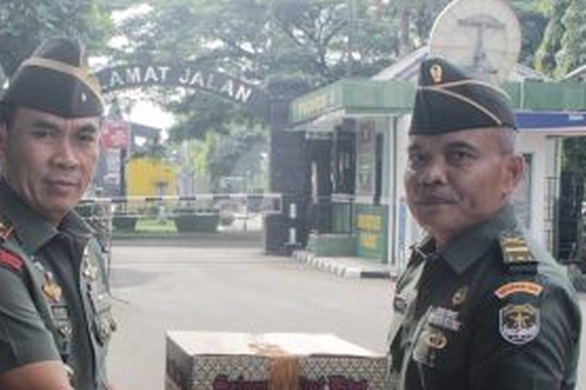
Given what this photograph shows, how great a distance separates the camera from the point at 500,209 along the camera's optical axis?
2726 millimetres

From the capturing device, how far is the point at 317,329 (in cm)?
1407

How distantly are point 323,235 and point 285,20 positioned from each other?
17.9m

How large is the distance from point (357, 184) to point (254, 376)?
2704 centimetres

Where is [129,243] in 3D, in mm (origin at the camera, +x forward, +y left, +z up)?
(36736, 4994, -1467)

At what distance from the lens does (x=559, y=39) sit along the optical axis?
135 ft

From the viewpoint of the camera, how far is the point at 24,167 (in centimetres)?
255

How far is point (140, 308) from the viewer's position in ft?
53.3

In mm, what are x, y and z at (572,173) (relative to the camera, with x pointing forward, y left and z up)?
(27176, -5974, 415)

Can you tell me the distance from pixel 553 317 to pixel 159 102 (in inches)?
1694

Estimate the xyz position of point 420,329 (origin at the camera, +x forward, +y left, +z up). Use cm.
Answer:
(268, -28, -30)

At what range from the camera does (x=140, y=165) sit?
57.9 m

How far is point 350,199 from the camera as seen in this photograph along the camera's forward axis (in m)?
29.6

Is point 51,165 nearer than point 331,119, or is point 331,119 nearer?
point 51,165

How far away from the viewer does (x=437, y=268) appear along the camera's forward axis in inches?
108

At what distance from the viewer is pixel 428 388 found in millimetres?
2593

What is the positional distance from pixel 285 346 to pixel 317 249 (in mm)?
26324

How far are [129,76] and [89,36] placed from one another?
170 inches

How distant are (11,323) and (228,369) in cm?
45
